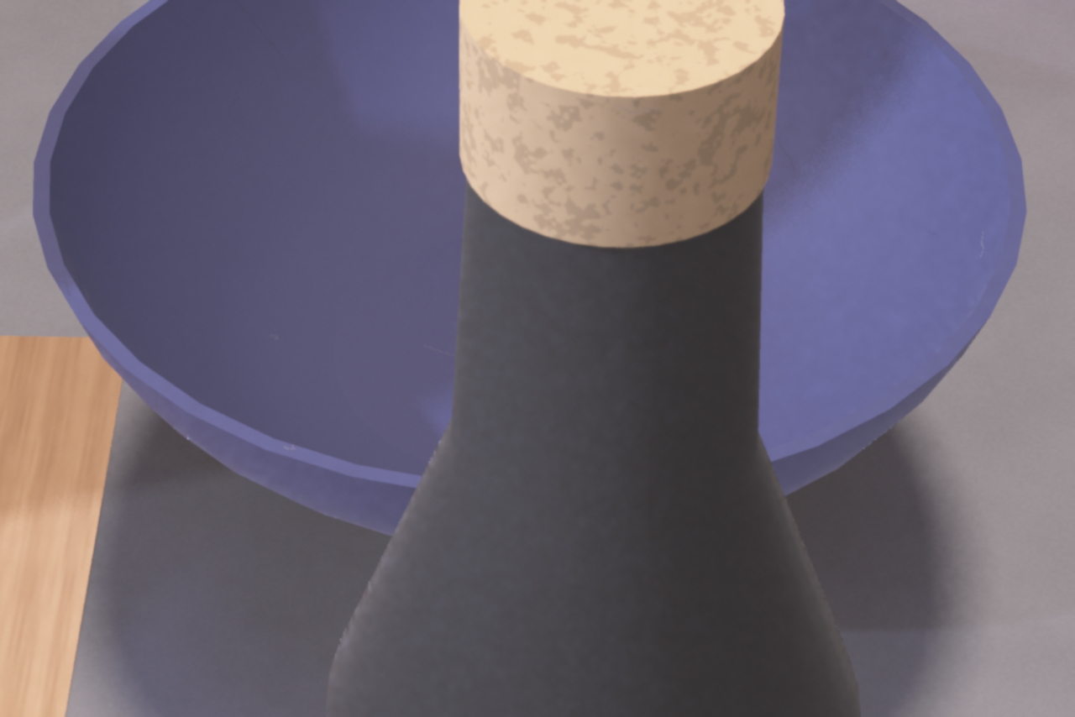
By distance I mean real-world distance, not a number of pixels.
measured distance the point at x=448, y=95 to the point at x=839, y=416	12.3 cm
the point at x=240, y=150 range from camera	61.2 cm
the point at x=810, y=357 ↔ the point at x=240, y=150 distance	12.3 cm
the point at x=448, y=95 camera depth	63.3 cm
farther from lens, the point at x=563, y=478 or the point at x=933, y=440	the point at x=933, y=440
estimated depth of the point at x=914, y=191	59.3 cm
